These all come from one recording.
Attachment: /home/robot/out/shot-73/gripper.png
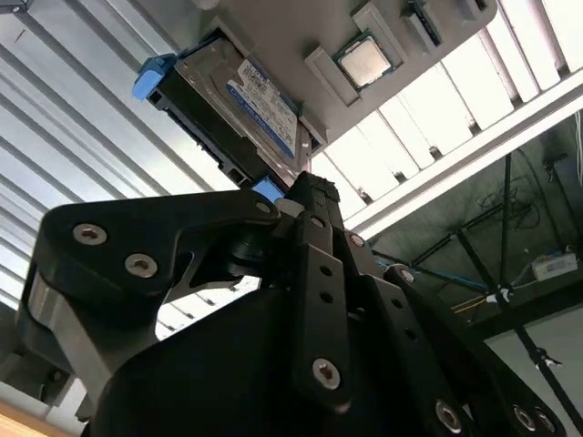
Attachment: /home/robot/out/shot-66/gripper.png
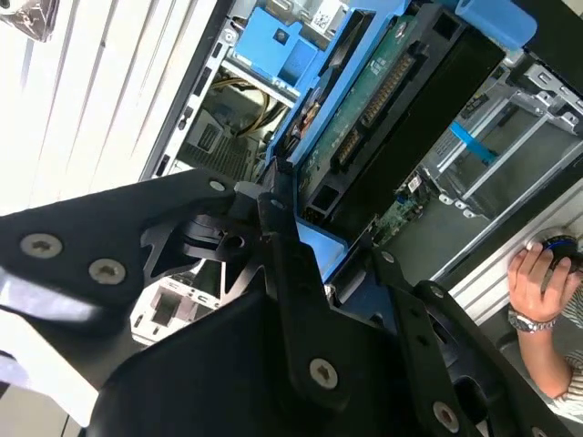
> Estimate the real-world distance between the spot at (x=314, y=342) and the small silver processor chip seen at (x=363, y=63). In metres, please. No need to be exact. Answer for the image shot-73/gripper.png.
approximately 0.27m
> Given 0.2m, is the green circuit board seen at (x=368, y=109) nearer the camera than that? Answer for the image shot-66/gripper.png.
yes
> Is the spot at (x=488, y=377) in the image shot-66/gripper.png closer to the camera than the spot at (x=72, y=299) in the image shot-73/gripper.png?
no
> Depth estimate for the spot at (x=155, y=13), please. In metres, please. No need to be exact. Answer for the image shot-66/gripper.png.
approximately 0.43m
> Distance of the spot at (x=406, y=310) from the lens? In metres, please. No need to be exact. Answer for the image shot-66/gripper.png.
approximately 0.09m
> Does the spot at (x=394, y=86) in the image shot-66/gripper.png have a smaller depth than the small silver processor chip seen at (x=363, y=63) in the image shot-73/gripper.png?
yes
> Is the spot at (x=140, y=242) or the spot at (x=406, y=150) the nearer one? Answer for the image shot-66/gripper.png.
the spot at (x=140, y=242)
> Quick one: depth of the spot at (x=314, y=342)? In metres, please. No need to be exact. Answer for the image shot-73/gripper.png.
approximately 0.07m
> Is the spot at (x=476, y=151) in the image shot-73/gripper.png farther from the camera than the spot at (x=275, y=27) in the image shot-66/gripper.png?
yes
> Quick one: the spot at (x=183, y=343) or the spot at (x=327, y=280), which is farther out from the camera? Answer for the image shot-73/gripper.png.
the spot at (x=327, y=280)
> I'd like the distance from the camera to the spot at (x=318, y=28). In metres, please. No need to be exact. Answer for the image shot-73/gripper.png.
approximately 0.28m
